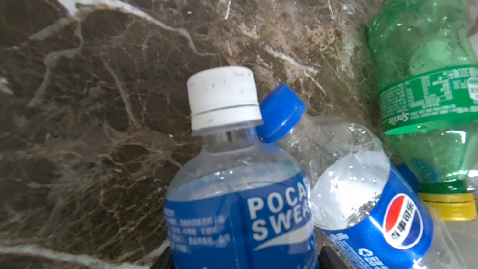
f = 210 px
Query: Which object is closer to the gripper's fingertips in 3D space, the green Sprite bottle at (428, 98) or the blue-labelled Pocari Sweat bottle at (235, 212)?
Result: blue-labelled Pocari Sweat bottle
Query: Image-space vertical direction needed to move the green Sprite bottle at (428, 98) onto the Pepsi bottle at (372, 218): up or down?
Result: down
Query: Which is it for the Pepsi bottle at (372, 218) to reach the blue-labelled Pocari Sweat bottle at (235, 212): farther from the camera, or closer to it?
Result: closer
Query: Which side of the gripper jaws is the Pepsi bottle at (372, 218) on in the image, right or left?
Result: right
